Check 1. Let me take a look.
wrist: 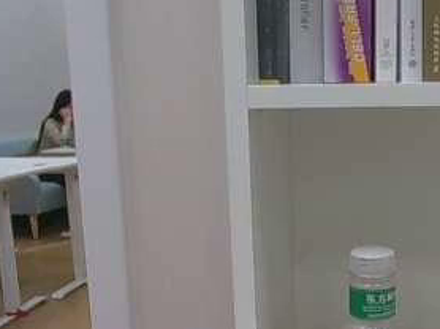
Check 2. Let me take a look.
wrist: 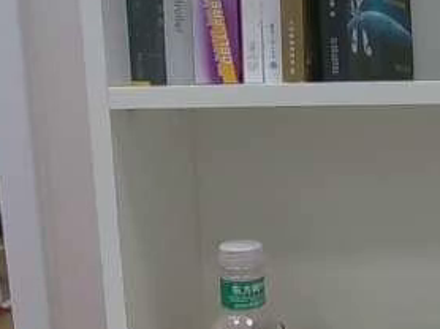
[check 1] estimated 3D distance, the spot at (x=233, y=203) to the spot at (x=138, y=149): 30.4 centimeters
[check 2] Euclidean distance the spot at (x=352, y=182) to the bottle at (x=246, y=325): 25.6 centimeters
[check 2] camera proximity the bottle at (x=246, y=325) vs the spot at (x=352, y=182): the bottle at (x=246, y=325)
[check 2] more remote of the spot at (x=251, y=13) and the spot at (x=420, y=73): the spot at (x=420, y=73)
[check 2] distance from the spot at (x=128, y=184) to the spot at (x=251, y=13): 18.4 centimeters
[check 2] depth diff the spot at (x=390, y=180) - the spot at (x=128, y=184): 15.2 centimeters
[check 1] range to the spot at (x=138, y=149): 78.0 centimeters
